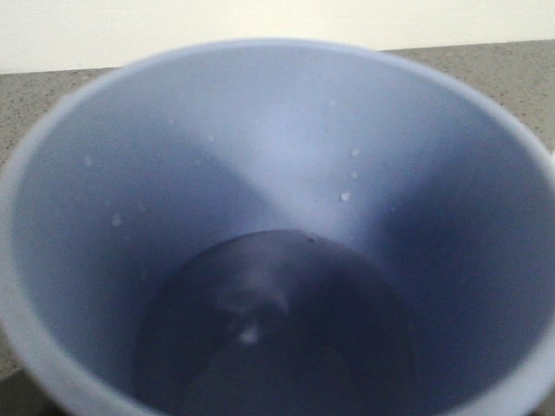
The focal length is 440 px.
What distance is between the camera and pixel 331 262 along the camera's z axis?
0.12 metres

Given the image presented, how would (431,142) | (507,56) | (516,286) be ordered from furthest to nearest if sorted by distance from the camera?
(507,56), (431,142), (516,286)

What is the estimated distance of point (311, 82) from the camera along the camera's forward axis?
0.10 metres

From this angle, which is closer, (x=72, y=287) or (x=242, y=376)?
(x=72, y=287)

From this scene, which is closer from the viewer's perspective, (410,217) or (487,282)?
(487,282)

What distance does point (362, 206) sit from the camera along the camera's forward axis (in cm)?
10.8

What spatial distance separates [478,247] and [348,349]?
33 mm

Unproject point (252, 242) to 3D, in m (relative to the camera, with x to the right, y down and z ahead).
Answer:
(-0.007, 0.009, 0.122)

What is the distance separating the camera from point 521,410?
5.2 centimetres

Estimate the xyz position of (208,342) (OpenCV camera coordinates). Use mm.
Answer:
(-14, 26, 88)

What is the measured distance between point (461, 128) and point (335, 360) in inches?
2.27

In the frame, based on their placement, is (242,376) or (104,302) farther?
(242,376)

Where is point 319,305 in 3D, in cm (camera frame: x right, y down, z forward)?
(1.1, 2.5, 11.6)

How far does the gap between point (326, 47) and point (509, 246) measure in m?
0.06

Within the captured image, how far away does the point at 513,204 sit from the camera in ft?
0.21

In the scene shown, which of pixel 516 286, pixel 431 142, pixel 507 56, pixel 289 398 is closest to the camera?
pixel 516 286

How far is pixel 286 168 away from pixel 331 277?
0.101 ft

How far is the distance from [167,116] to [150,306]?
4.6 cm

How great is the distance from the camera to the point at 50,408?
0.185ft

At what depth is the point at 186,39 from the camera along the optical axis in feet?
0.99

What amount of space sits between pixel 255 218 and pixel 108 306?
0.04 metres

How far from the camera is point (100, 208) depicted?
3.43 inches

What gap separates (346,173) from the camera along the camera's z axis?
10.7 cm
